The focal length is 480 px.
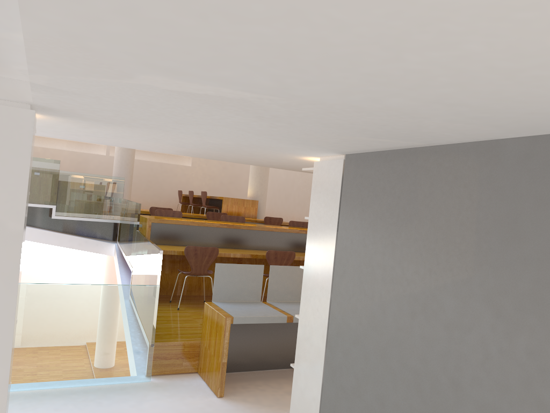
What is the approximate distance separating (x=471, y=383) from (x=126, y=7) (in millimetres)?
1793

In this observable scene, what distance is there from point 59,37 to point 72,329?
9.48ft

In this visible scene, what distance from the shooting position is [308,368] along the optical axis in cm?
298

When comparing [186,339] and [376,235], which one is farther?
[186,339]

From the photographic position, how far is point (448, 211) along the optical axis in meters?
2.06

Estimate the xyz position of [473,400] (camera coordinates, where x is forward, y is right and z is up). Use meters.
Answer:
(1.86, 0.78, -0.76)

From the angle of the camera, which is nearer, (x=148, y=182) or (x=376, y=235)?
(x=376, y=235)

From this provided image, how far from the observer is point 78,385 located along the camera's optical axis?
11.6 feet

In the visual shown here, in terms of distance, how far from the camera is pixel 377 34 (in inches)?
36.2

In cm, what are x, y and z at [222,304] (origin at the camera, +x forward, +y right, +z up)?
(402, -44, -82)

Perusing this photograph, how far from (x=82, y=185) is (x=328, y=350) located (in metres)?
6.67

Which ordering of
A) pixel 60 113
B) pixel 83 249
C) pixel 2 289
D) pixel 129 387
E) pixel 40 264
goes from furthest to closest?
pixel 40 264
pixel 83 249
pixel 129 387
pixel 60 113
pixel 2 289

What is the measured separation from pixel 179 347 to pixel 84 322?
32.4 inches

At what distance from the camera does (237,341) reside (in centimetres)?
417

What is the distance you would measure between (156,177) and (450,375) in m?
11.3

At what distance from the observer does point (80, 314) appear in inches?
139

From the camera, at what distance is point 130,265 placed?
5927 mm

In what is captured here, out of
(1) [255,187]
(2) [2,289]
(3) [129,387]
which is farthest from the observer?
(1) [255,187]

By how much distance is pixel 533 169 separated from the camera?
5.64 feet

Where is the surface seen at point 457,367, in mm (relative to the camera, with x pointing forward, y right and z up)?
(1945, 747, -655)

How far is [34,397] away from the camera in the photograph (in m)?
3.31

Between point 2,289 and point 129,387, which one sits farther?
point 129,387

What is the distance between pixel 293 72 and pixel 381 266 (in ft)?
4.77
